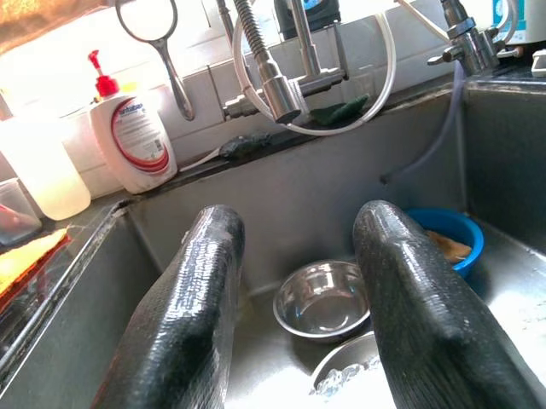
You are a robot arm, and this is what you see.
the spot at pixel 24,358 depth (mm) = 234
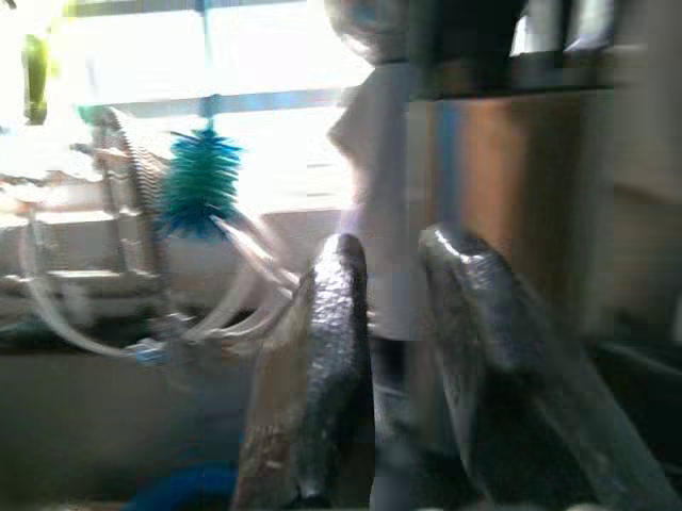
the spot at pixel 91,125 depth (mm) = 429
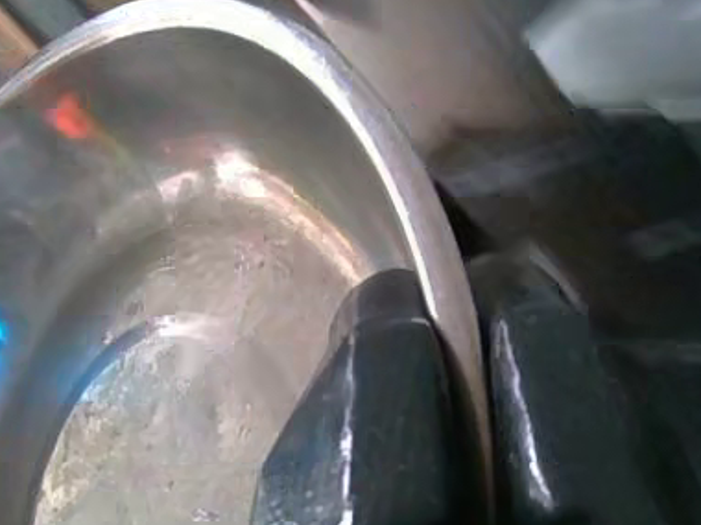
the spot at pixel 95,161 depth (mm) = 170
